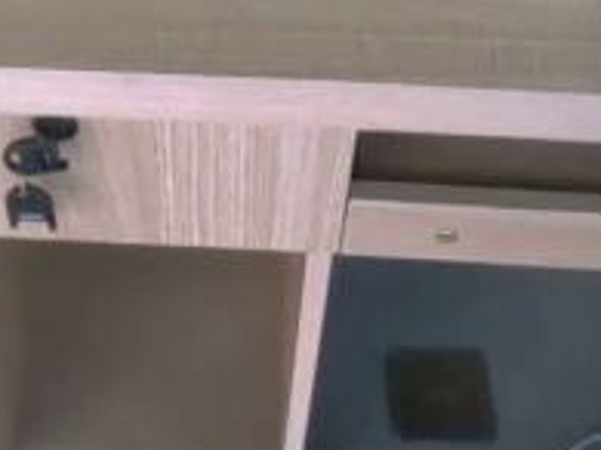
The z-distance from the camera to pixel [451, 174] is 54.8 cm.
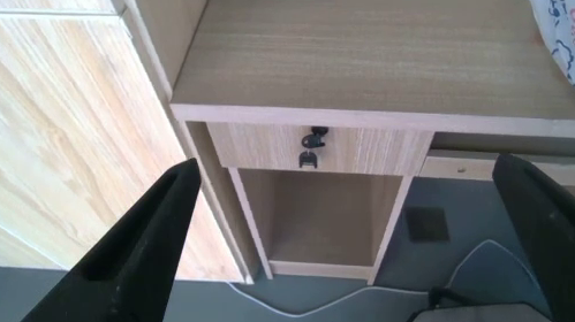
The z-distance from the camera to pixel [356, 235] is 96.7 cm.
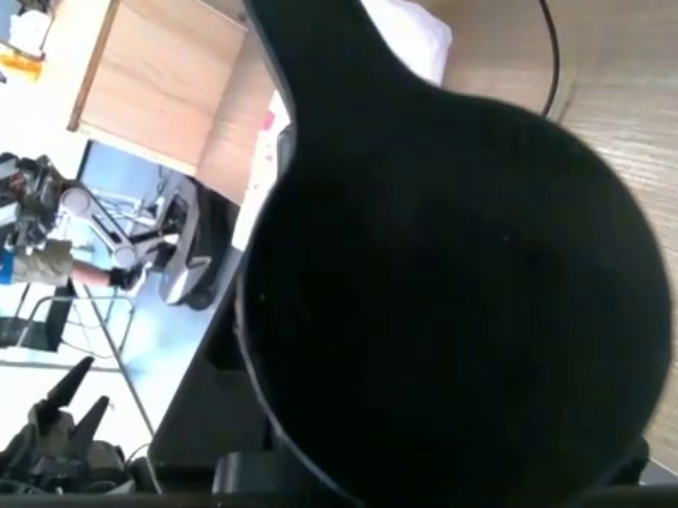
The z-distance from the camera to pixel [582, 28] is 42.4 cm.
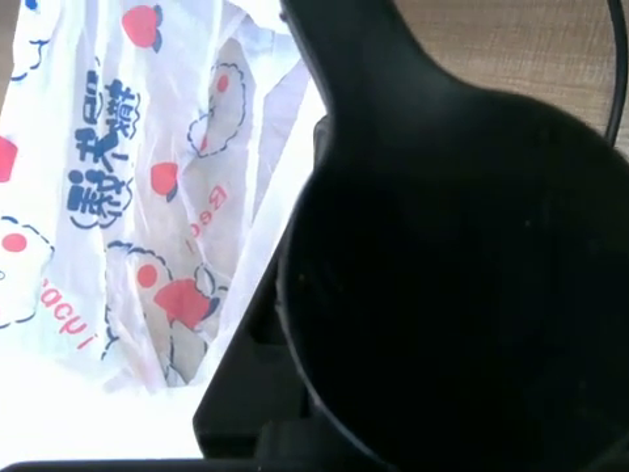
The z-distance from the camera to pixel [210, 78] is 31.7 cm.
